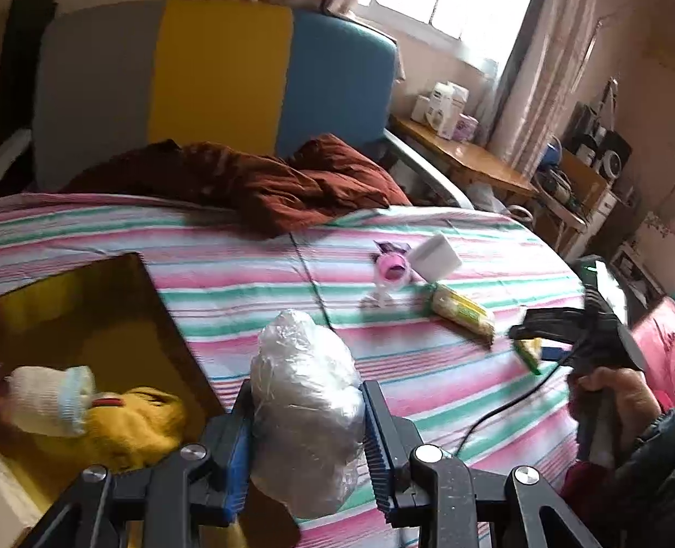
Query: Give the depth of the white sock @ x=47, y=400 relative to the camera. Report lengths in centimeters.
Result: 15.5 centimeters.
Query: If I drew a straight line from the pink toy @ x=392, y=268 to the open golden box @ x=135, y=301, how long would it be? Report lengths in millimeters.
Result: 275 millimeters.
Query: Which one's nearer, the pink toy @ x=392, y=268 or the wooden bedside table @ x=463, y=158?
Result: The pink toy.
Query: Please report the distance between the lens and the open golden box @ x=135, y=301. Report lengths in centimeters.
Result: 28.3 centimeters.
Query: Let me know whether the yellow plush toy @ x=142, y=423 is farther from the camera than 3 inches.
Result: Yep.
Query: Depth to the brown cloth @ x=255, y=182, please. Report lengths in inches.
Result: 16.6 inches.
